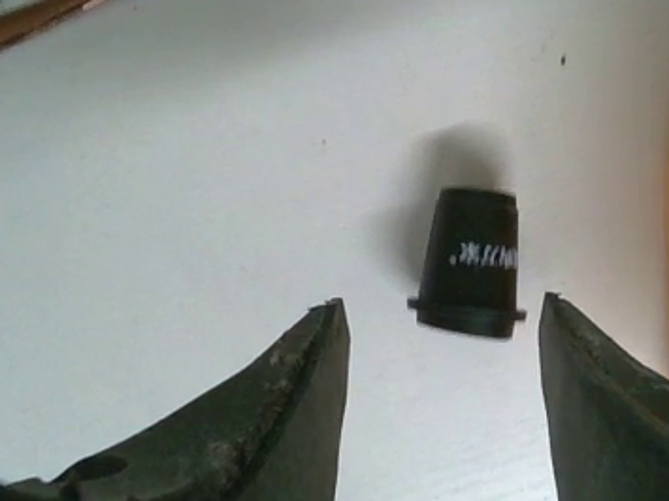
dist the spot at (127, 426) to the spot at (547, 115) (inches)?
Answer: Roughly 6.9 inches
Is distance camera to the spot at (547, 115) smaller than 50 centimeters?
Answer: Yes
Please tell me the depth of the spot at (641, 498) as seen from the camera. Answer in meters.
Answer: Roughly 0.078 meters
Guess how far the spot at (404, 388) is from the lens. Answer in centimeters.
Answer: Roughly 24.9 centimeters
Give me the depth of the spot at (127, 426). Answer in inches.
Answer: Roughly 10.4 inches
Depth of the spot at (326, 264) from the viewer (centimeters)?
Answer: Roughly 24.5 centimeters
